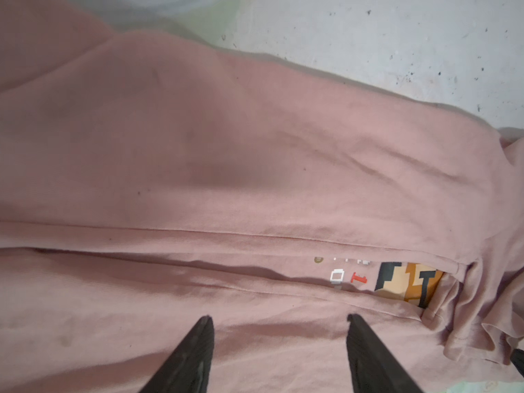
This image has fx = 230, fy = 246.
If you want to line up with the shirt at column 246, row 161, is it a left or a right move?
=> left
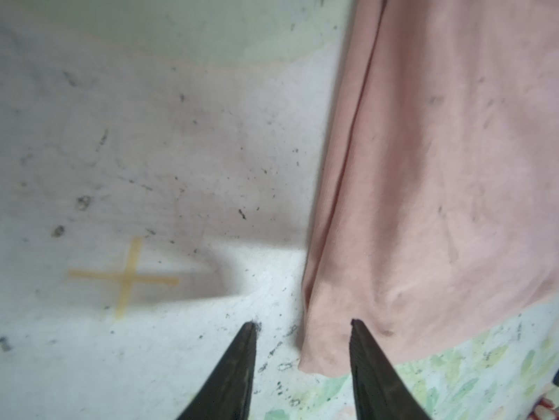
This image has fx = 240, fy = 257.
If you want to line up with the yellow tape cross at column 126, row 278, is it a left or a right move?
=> left
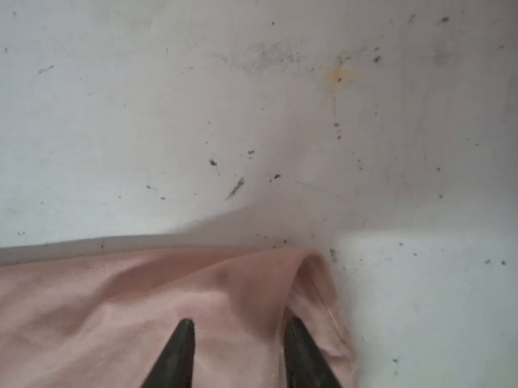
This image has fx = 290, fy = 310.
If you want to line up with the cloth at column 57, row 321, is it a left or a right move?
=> left
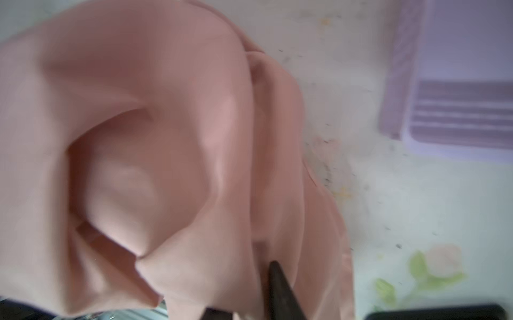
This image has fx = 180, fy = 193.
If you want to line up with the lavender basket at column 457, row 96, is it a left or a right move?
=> right
